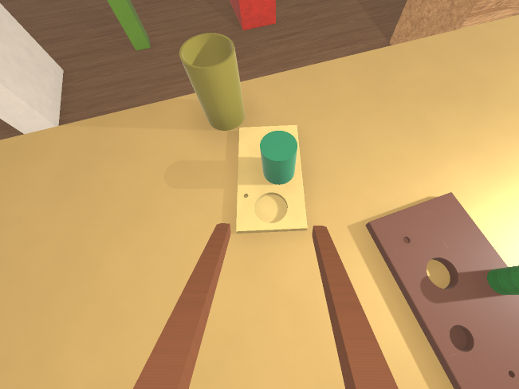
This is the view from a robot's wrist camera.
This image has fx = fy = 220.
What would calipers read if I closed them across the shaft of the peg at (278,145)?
3.6 centimetres
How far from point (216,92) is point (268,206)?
13.4 centimetres
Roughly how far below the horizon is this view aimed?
64°
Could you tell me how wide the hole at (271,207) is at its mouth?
3.6 centimetres
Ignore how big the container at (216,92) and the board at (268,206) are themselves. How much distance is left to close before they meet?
0.9 centimetres
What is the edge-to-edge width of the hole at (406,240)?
0.7 centimetres
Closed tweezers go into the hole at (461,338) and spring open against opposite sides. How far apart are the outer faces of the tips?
1.9 centimetres
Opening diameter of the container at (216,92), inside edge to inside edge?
5.1 centimetres
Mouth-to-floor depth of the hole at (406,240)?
0.3 centimetres
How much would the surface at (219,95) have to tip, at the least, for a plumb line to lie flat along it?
2°
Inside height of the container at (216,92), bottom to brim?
8.1 centimetres
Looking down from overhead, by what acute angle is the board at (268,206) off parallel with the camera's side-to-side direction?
89°
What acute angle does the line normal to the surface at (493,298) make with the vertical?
0°
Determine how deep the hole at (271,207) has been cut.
0.5 centimetres
